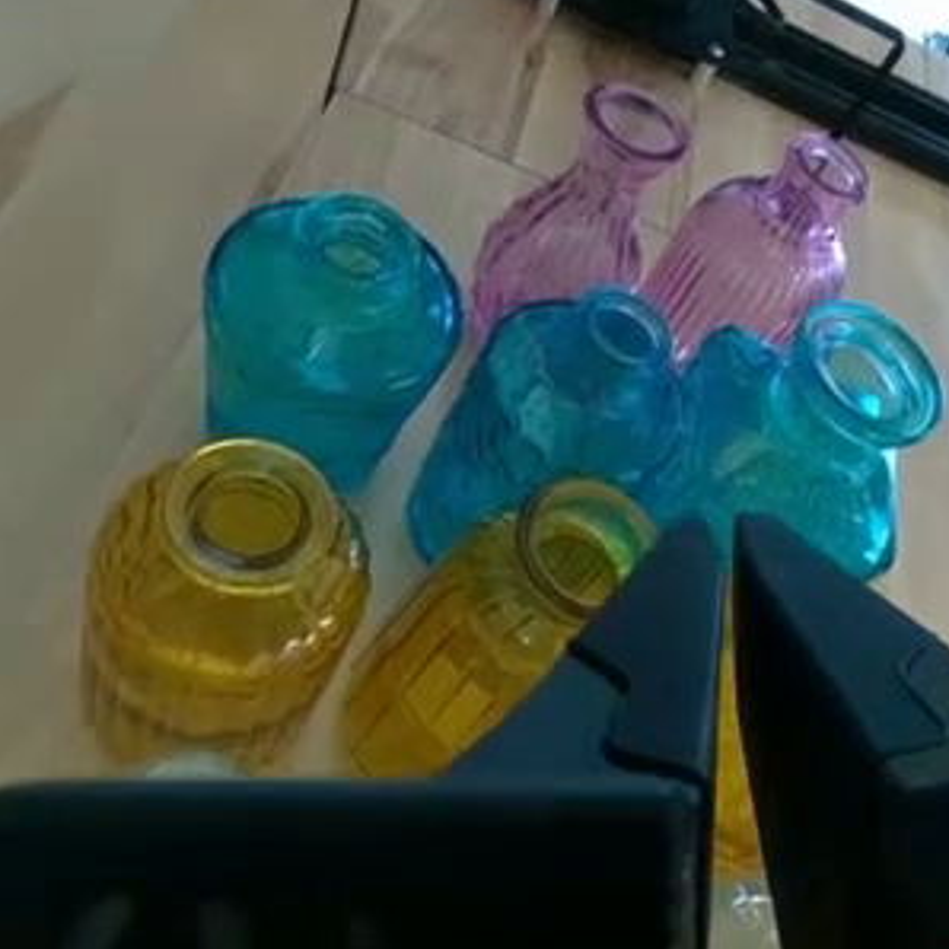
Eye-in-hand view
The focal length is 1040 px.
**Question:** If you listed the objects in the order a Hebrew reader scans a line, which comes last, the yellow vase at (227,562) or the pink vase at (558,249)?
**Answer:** The yellow vase.

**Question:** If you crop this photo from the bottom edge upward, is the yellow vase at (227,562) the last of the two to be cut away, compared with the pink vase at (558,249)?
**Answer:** No.

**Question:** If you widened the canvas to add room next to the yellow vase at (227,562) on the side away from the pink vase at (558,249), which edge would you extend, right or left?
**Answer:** Left.

